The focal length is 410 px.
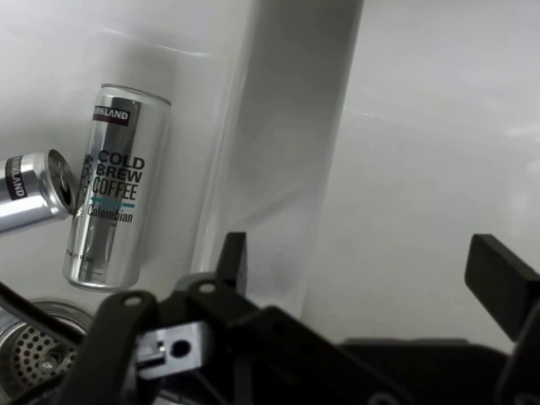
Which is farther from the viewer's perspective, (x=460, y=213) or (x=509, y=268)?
(x=460, y=213)

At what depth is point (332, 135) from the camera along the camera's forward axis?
199 millimetres

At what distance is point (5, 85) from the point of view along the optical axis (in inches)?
14.08

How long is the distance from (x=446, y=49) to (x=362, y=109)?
0.349 feet

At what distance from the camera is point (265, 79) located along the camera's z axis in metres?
0.19

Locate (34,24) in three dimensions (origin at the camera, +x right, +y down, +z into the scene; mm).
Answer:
(-201, -152, 358)

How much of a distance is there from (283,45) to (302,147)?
0.05m

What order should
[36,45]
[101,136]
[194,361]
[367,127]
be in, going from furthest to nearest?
1. [367,127]
2. [36,45]
3. [101,136]
4. [194,361]

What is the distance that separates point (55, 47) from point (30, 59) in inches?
0.90

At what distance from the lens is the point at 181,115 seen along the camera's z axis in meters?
0.38

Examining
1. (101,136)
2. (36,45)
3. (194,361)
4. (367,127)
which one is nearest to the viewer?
(194,361)

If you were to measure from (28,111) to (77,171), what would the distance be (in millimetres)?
65

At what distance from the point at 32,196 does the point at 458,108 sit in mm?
407

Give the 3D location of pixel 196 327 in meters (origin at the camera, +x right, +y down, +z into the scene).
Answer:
(-0.020, 0.034, 0.111)

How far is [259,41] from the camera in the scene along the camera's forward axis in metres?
0.19

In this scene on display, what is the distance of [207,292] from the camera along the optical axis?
11.5 centimetres

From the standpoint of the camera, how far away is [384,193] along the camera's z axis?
0.44 meters

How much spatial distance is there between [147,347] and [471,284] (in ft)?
0.40

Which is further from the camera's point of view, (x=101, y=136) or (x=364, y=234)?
(x=364, y=234)

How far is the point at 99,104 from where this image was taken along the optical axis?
1.033 feet

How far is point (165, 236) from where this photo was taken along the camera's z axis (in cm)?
37.9

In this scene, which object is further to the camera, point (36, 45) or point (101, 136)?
point (36, 45)

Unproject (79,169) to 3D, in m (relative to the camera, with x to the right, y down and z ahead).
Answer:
(-0.168, -0.029, 0.367)
